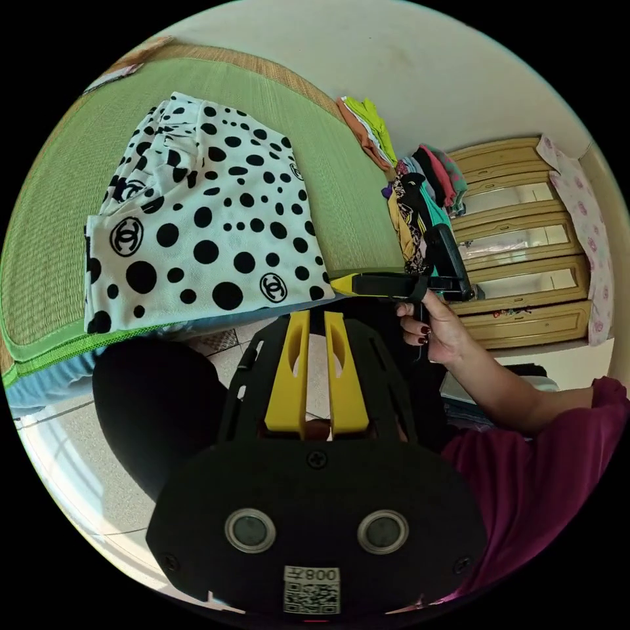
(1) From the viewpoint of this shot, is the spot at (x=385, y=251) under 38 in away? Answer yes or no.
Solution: Yes.
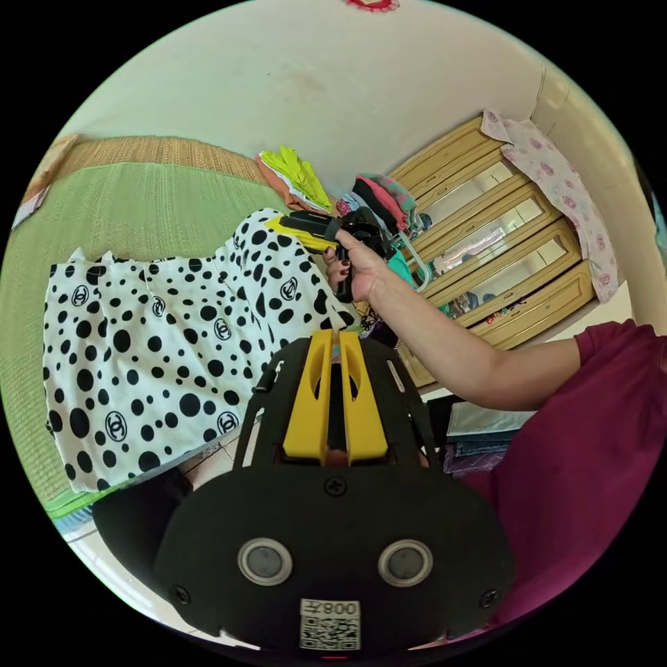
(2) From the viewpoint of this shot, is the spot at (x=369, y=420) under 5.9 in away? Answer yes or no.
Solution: Yes.
